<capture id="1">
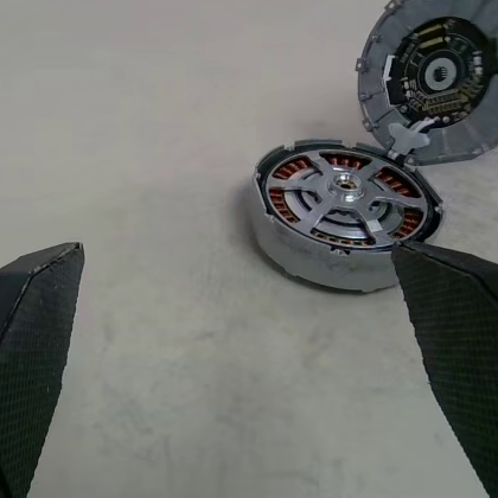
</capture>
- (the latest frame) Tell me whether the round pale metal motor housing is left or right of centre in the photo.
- Right.
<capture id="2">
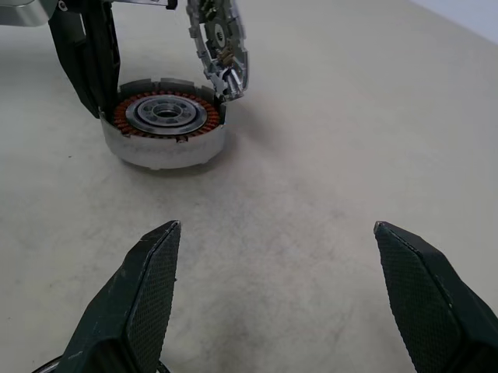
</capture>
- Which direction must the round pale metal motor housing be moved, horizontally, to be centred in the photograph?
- Right.
